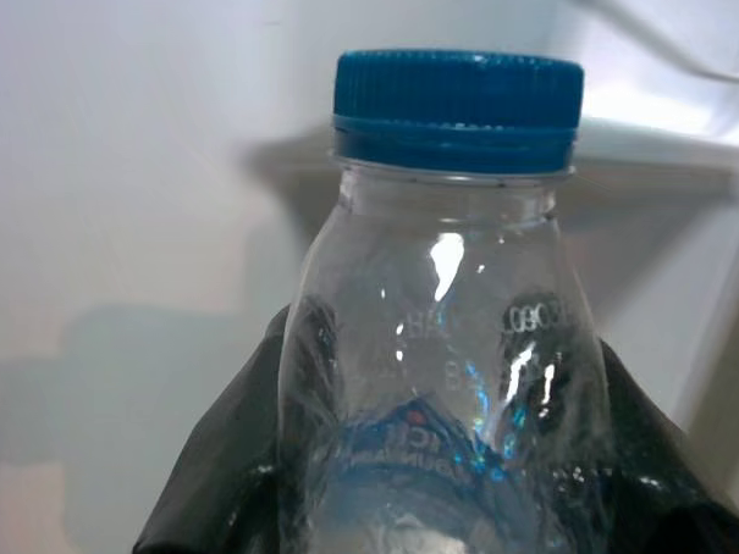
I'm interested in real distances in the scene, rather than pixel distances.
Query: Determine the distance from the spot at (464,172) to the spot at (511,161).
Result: 0.006 meters.
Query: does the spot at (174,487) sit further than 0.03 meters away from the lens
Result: Yep.
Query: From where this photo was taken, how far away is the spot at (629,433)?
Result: 0.062 meters.
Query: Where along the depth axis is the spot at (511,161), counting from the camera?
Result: 0.062 meters.
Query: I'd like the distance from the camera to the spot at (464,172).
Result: 0.062 meters.
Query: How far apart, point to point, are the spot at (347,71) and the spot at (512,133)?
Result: 0.023 meters.
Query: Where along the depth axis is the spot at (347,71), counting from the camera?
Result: 0.064 meters.
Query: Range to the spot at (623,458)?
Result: 0.060 meters.
